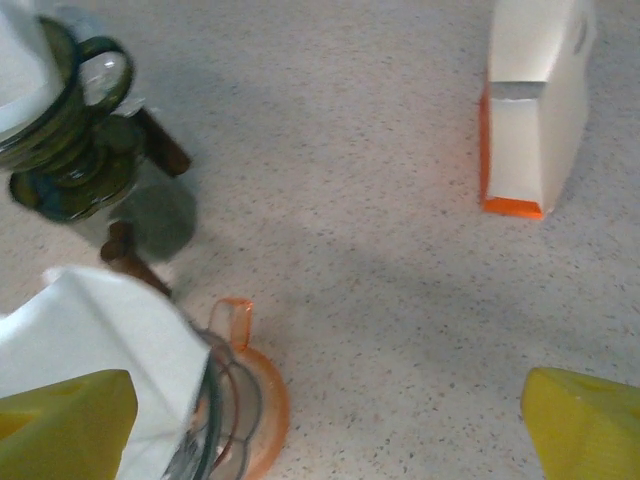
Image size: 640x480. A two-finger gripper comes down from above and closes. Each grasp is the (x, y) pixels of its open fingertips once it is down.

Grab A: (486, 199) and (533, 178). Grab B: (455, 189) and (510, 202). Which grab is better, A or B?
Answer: B

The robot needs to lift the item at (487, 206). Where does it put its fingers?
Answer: [[463, 220], [510, 196]]

